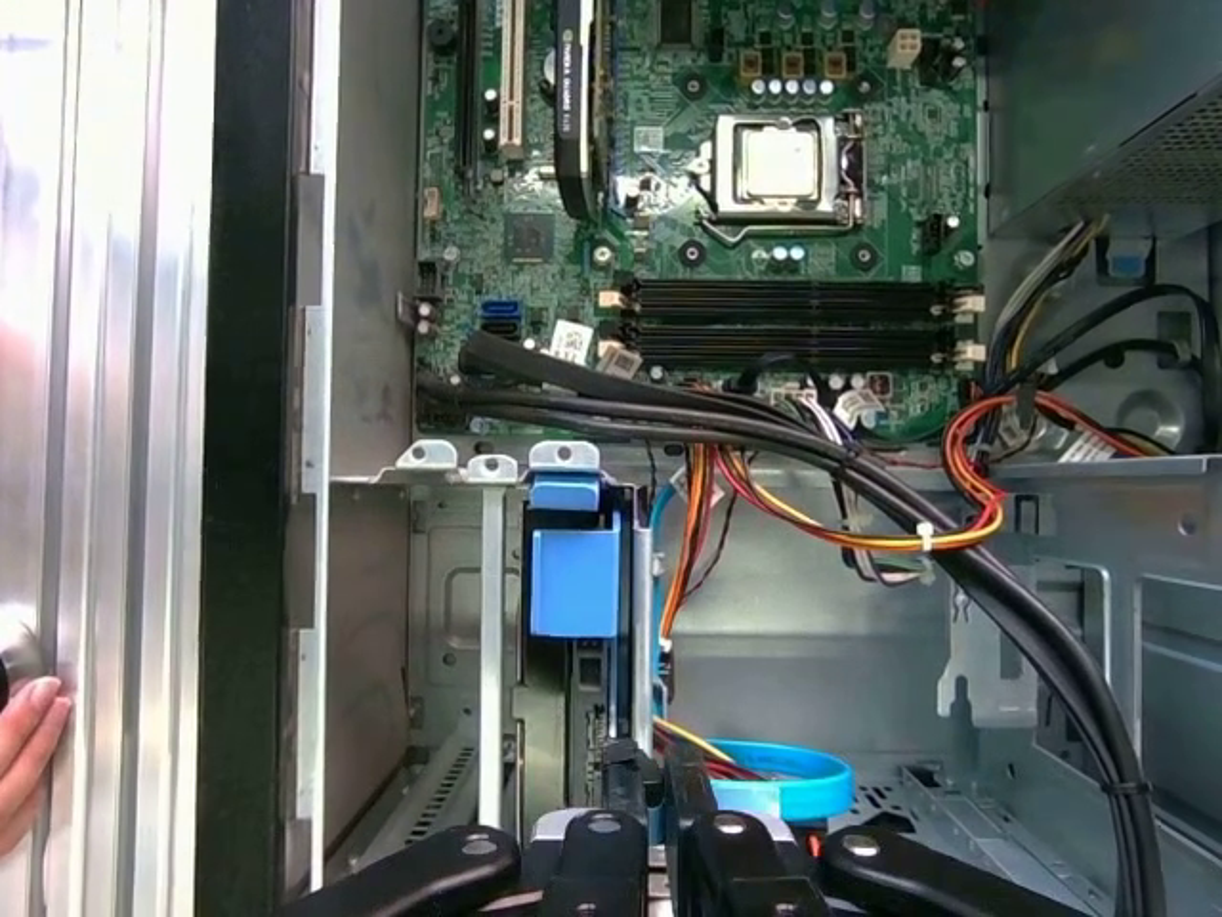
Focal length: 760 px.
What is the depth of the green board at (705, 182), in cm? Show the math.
Actual size ≈ 24.5 cm
Edges: (420, 190), (976, 176)
Apparent size = √((976 - 420)² + (190 - 176)²) = 556 px
Depth = focal length × actual size / apparent size = 760 × 24.5 / 556 = 33.5 cm
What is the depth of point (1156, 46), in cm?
23.1
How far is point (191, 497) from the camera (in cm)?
34.5
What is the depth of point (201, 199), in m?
0.350
